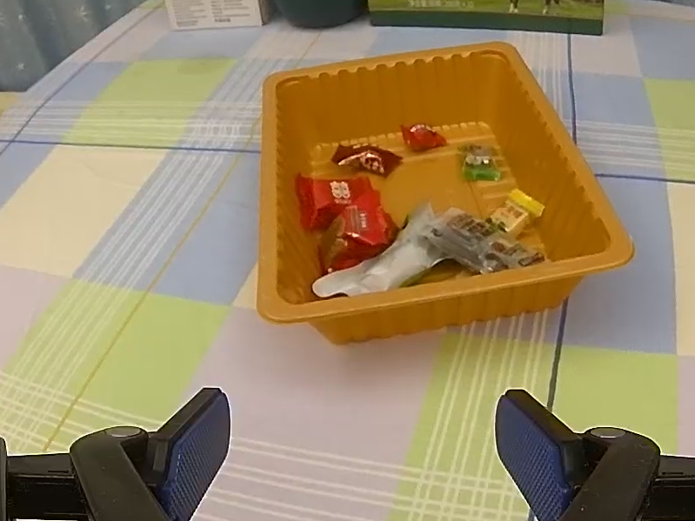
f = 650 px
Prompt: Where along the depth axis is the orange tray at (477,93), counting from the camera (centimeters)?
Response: 54.9 centimeters, roughly.

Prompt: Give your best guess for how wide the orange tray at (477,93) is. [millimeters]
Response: About 215 millimeters, judging by the image.

